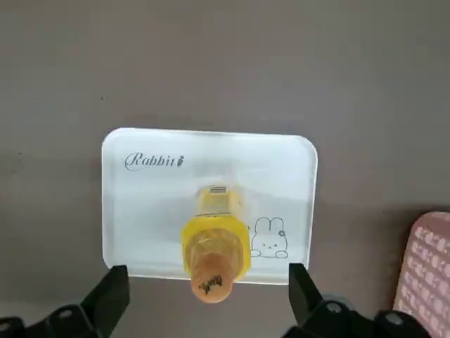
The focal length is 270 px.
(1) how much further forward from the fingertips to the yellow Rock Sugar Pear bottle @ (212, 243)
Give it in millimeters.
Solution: Roughly 56 mm
